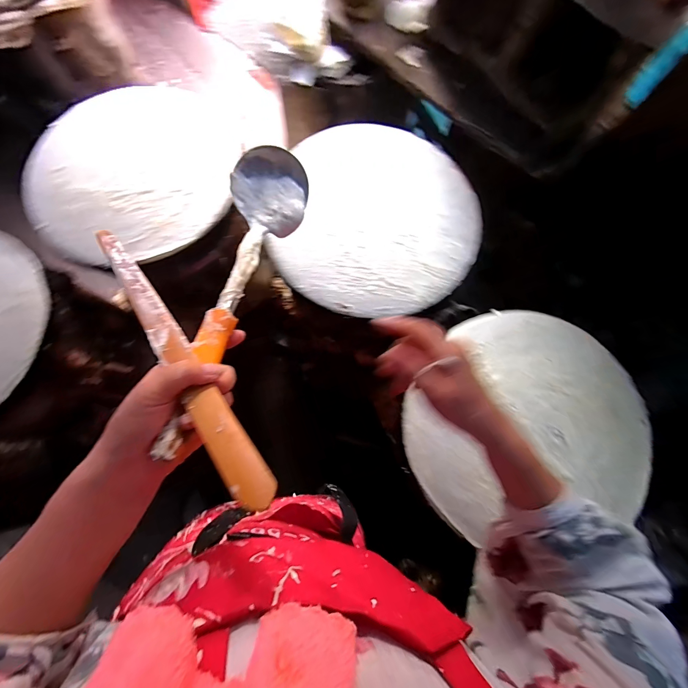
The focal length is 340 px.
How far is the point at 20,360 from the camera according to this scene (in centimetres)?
55.3

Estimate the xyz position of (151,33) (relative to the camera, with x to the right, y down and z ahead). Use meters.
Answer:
(-1.082, -1.745, 1.896)

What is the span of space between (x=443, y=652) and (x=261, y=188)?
0.482m

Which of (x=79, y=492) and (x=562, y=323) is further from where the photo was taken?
(x=562, y=323)

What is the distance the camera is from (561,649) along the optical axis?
10.61 inches

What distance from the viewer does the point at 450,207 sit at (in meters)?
0.592

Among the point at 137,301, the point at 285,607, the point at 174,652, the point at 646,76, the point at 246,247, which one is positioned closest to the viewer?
the point at 174,652

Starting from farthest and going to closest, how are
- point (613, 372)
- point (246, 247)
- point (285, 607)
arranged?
point (613, 372) > point (246, 247) > point (285, 607)

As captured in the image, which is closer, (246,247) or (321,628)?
(321,628)

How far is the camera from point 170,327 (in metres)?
0.320

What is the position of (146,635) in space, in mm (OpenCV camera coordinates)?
(-87, 128, 148)

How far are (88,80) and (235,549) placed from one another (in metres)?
1.889

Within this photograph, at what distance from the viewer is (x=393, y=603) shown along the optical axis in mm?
277

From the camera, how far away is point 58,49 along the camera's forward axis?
48.23 inches

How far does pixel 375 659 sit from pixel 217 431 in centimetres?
17.6

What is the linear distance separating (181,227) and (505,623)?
73.4cm

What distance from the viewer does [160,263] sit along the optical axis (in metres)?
0.625

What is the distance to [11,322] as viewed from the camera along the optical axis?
55.7cm

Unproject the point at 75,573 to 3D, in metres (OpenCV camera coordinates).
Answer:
(-0.193, 0.165, 0.243)

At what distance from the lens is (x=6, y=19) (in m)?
1.036

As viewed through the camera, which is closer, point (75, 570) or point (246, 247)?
point (75, 570)

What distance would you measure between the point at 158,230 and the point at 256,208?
0.883ft

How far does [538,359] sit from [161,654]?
57.4cm
